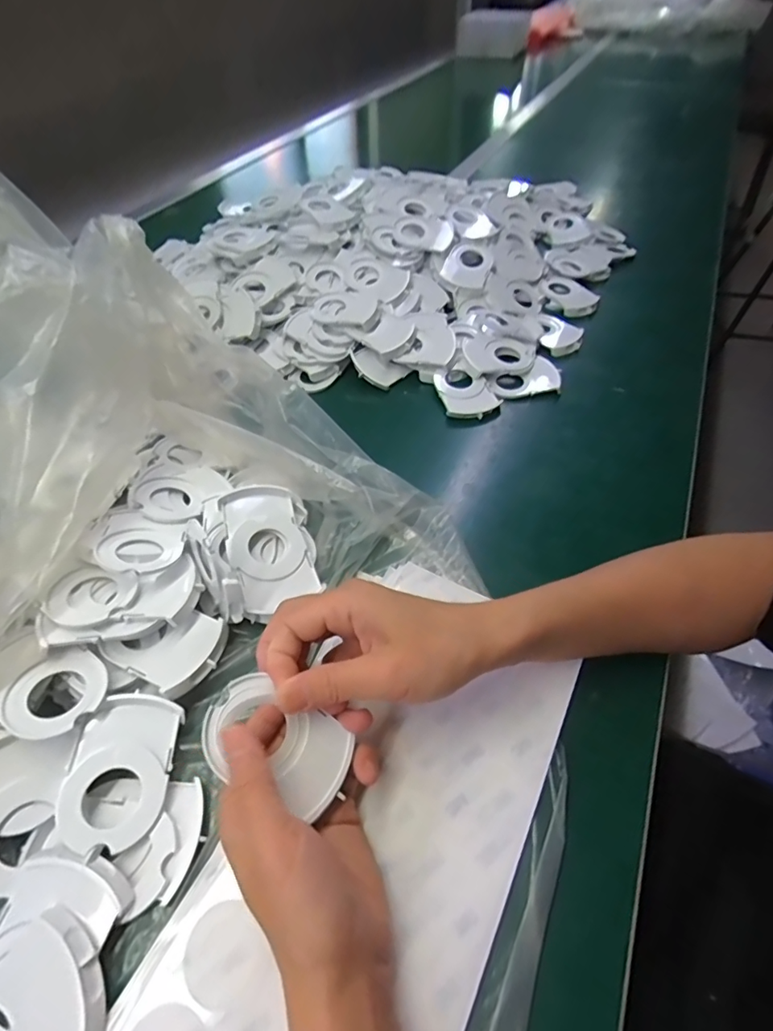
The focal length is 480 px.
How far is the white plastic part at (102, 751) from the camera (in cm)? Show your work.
Opposite edges: (151, 695), (87, 856)
Physical span ≈ 10.0 cm
Span in the image = √((151 - 87)² + (856 - 695)²) = 173 px
Depth = focal length · physical span / span in the image = 480 · 10.0 / 173 = 27.7 cm
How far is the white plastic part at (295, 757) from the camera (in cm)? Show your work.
Opposite edges: (210, 707), (340, 790)
Physical span ≈ 7.9 cm
Span in the image = √((340 - 210)² + (790 - 707)²) = 154 px
Depth = focal length · physical span / span in the image = 480 · 7.9 / 154 = 24.6 cm
